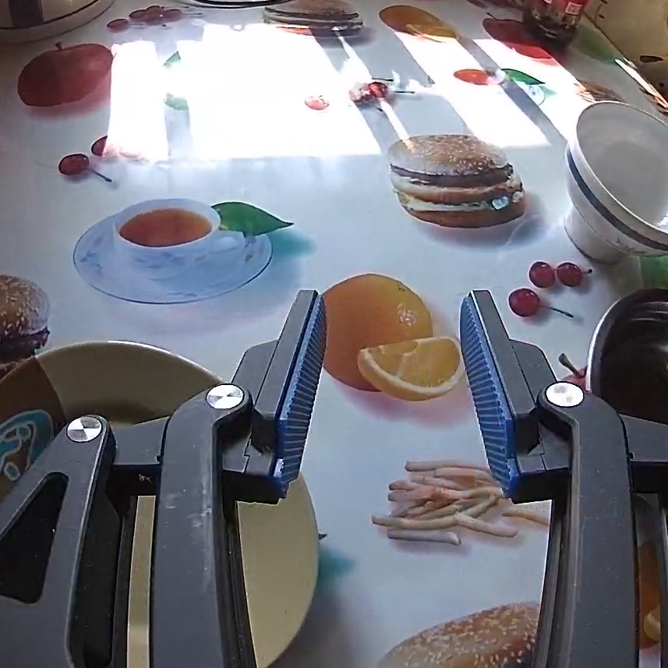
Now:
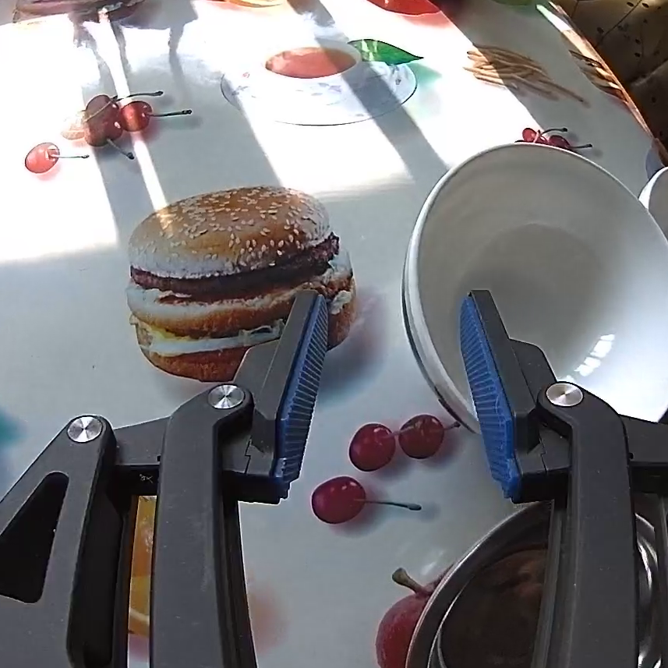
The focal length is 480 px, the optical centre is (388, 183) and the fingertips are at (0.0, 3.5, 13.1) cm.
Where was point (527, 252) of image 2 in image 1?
[624, 155]
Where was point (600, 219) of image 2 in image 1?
[666, 152]
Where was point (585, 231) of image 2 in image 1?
[658, 153]
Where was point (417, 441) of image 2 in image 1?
[567, 276]
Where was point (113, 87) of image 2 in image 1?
[358, 73]
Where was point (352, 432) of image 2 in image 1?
[530, 264]
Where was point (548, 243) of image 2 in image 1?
[636, 152]
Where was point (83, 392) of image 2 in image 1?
[361, 227]
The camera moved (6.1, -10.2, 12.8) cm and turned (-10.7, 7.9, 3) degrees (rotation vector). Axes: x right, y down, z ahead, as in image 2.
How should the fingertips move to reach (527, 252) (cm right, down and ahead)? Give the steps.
Same point in image 1: (624, 155)
Lens distortion: significant, but it mostly cancels in the depth
Without the rotation = (624, 155) rotated by (10.7, -7.9, -3) degrees = (548, 57)
Disparity in y = 57 - 252 = -195 px
Pixels from centre = 57 - 183 = -126 px
Depth = (focal length * move down - pixels from centre * move ahead) / disparity = (480 * (-10.2) - (-126) * 12.8) / (-195) = (-4896 - (-1612.8)) / (-195) = -3283.2 / (-195) = 16.8 cm
Right of the camera: about 5.1 cm
Down from the camera: about 2.5 cm
Offset = (right, down, depth) - fingertips = (5.1, 2.5, 16.8) - (0.0, 3.5, 13.1) = (5.1, -1.0, 3.7) cm
Between the fingers? no
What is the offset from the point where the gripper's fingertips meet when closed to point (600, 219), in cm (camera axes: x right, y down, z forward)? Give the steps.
Same point in image 1: (666, 152)
Lens distortion: too large to triangulate
Depth: about 16.7 cm
Right of the camera: about 7.9 cm
Down from the camera: about 1.3 cm
Offset = (right, down, depth) - fingertips = (7.9, 1.3, 16.7) - (0.0, 3.5, 13.1) = (7.9, -2.2, 3.6) cm
Between the fingers? no
